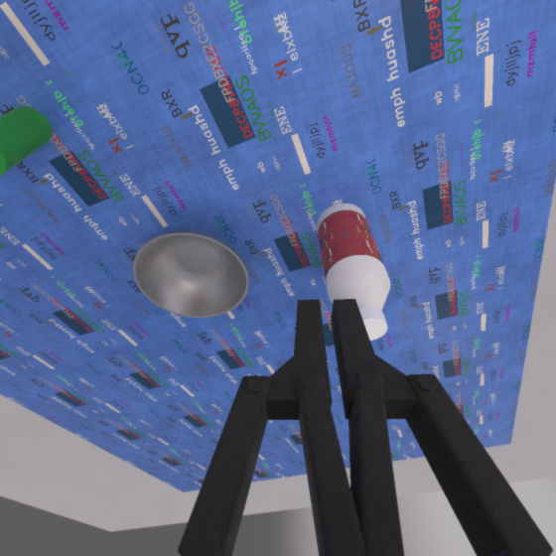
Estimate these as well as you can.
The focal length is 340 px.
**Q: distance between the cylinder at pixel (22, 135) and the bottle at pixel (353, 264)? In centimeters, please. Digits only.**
31.6

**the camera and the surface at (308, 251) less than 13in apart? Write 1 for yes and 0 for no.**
0

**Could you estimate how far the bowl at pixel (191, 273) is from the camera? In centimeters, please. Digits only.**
45.6

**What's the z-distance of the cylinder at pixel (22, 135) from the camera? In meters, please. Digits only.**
0.295

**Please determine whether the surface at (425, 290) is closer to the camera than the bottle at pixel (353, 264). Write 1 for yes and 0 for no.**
0

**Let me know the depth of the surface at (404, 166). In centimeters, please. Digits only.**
36.3

